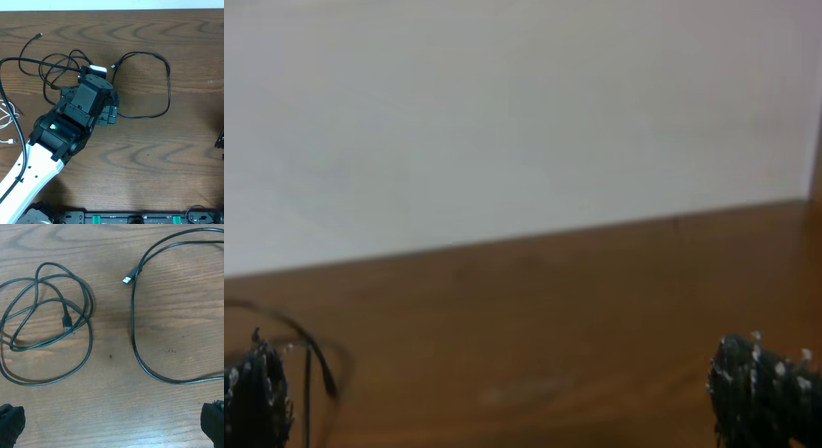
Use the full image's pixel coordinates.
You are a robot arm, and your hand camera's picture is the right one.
**How far is the pale wall located at (467, 123) from where the picture was taken?
(1) 58.1 cm
(2) 122.9 cm**
(1)

**Seen from the camera, which is farther off, the point at (718, 316) or the point at (408, 436)?
(1) the point at (408, 436)
(2) the point at (718, 316)**
(2)

**The point at (740, 426) further away than the point at (420, 352)?
(1) Yes
(2) No**
(2)

**Report the depth value at the point at (794, 273).
(1) 50.8 cm
(2) 87.1 cm**
(1)

**Please tell me the depth of the point at (564, 174) as seen from the camera.
(1) 63.2 cm
(2) 120.1 cm**
(1)

**the camera and the point at (246, 276) more than 30 cm apart?
(1) Yes
(2) No**
(1)

